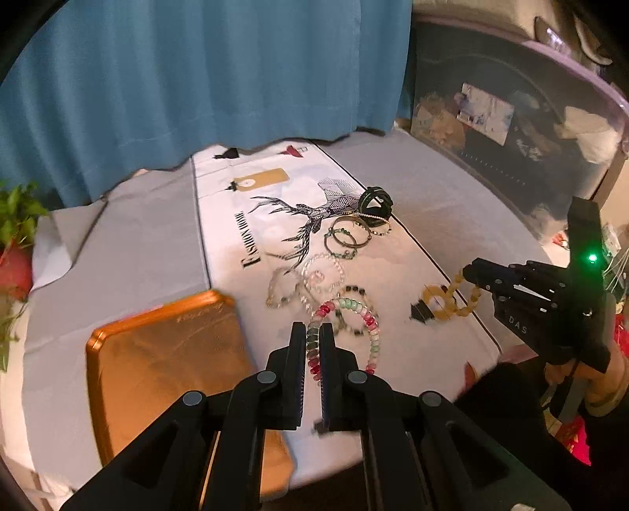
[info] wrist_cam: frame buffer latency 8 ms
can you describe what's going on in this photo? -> a black two-jaw gripper is reaching over a table covered in grey and white cloth, with a beaded bracelet at its tips and more bracelets lying nearby. there's a shiny copper-orange tray on the left, a blue curtain behind, and a clear storage bin at the back right. on the right, someone's hand is holding another black device with a green light.
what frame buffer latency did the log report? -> the log reported a frame buffer latency of 8 ms.
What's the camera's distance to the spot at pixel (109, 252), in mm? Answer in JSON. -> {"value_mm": 352}
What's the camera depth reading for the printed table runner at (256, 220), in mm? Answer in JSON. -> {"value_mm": 397}
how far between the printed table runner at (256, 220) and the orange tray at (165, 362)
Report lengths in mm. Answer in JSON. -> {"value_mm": 264}
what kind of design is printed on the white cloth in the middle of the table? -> a black line-drawn bird
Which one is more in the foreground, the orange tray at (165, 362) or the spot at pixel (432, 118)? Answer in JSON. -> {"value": "orange tray at (165, 362)"}
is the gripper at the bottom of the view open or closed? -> nearly closed, with a small gap
